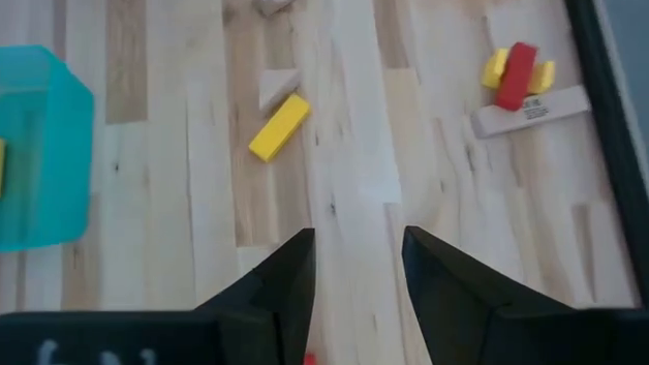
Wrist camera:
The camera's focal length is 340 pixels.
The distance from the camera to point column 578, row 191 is 35.4 cm.
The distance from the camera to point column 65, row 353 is 3.7 cm.
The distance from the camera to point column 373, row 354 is 32.3 cm.
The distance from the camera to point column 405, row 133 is 36.6 cm.
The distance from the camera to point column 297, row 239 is 9.5 cm.
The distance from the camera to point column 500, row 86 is 35.4 cm.
